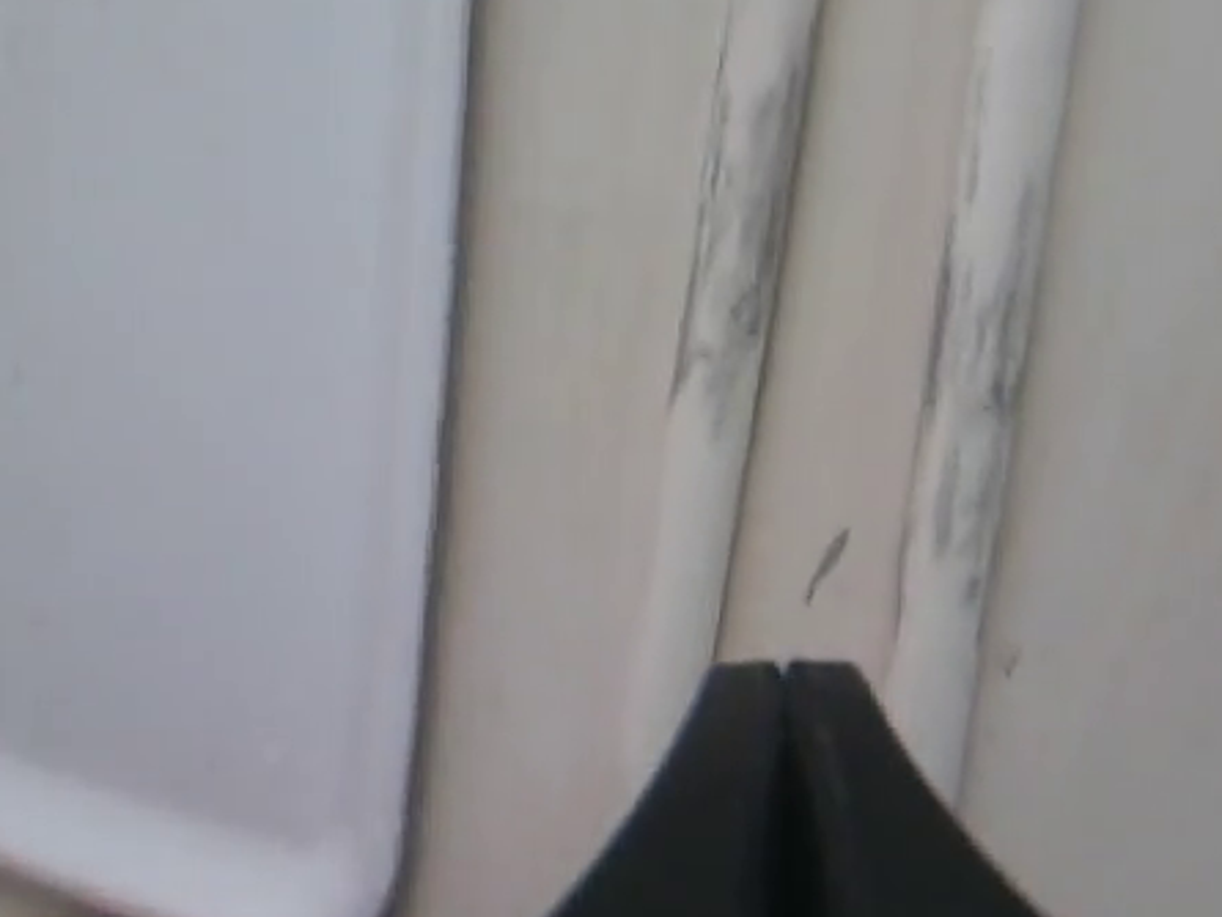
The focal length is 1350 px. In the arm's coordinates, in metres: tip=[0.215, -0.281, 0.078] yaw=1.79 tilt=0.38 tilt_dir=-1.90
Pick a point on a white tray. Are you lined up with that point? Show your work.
White tray: pixel (185, 23)
Going straight down, the gripper lands at: (972, 518)
Offset right in the image ≈ -0.144 m
Offset up in the image ≈ 0.077 m
Image right, in the arm's axes = (cos(yaw), sin(yaw)) = (cos(1.79), sin(1.79)) = (-0.217, 0.976)
Image up, in the arm's axes = (-sin(yaw), cos(yaw)) = (-0.976, -0.217)
Move = offset right * image right + offset up * image up = -0.144 * (-0.217, 0.976) + 0.077 * (-0.976, -0.217) = (-0.044, -0.157) m
New position = tip + move = (0.215, -0.281) + (-0.044, -0.157) = (0.171, -0.438) m
Distance to move = sqrt((-0.044)^2 + (-0.157)^2) = 0.163 m
Lined up (within 0.02 m)? 0.163 >= 0.02, so no
